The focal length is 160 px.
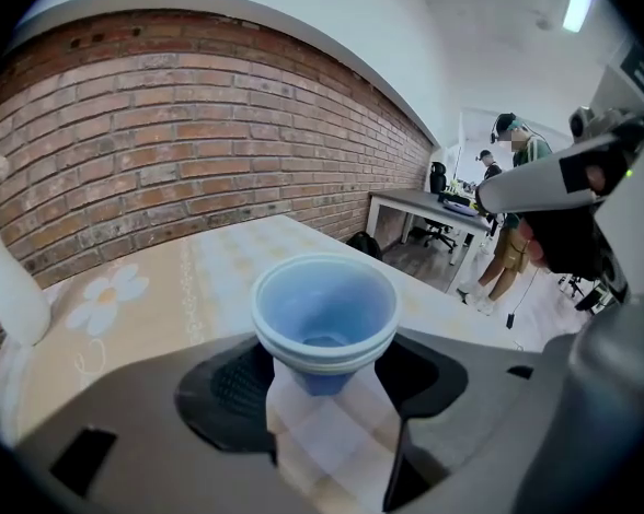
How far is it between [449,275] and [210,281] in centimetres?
212.5

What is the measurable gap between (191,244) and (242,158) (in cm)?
36.2

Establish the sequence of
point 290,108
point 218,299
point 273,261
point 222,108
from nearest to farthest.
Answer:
point 218,299 → point 273,261 → point 222,108 → point 290,108

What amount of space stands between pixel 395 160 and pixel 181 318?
164.3 centimetres

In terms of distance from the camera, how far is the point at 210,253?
0.287 metres

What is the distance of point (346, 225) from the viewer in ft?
3.603

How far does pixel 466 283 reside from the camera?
4.499ft

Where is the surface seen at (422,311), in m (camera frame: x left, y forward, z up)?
(-0.130, 0.195, -0.072)

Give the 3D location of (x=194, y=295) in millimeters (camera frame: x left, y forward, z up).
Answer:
(174, 193, -55)

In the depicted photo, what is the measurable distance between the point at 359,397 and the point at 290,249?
25.6 centimetres

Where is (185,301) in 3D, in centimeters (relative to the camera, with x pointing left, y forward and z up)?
(18.1, 18.2, -6.1)

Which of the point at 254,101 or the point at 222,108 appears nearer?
the point at 222,108

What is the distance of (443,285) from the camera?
1442 millimetres

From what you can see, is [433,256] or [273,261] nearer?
[273,261]

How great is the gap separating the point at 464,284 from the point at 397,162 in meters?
1.365

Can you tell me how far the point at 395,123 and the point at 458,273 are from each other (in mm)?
1213

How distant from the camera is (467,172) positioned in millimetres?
2588

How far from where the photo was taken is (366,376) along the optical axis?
0.128 metres

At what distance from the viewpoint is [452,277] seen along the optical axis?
62.03 inches

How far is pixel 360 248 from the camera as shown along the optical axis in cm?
110.4

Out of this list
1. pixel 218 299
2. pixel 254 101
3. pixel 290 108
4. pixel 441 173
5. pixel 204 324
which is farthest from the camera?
pixel 441 173

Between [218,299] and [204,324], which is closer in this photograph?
[204,324]

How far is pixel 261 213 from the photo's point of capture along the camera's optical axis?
2.079 feet
